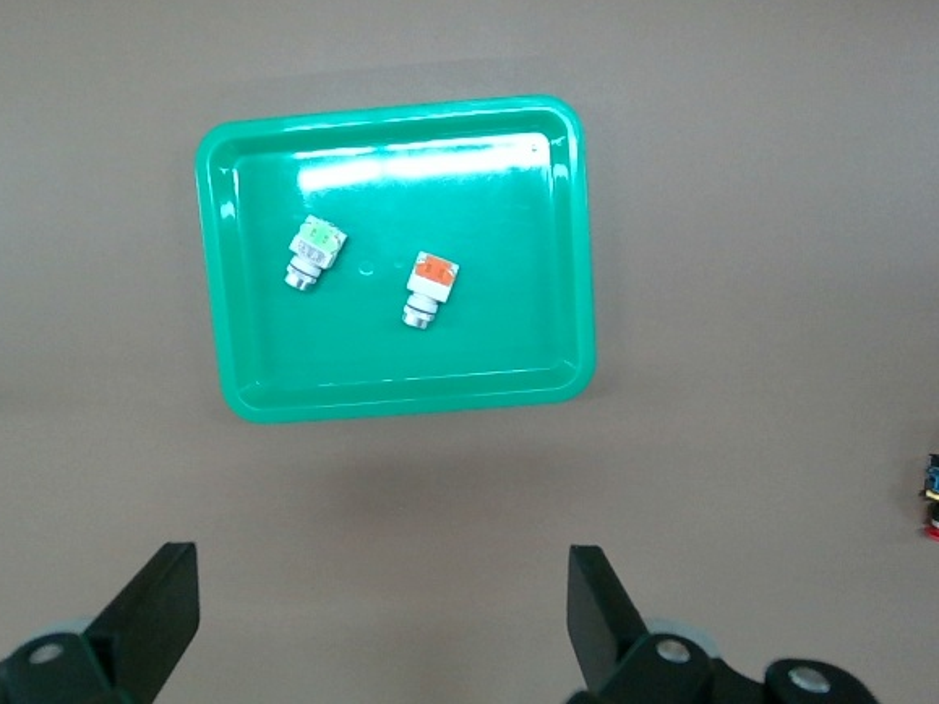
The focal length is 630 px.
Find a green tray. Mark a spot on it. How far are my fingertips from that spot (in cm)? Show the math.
Where the fingertips would meet: at (385, 559), depth: about 16.4 cm
Green tray: at (475, 184), depth: about 56.3 cm
Forward = object depth - fingertip depth = 56.3 - 16.4 = 39.9 cm
Right of the fingertips: about 5.6 cm
Down from the fingertips: about -18.5 cm
Straight-line distance = sqrt(forward^2 + right^2 + down^2) = sqrt(39.9^2 + 5.6^2 + (-18.5)^2) = 44.3 cm
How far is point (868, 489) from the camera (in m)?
0.59
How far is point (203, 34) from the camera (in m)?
0.55
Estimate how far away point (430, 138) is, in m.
0.56
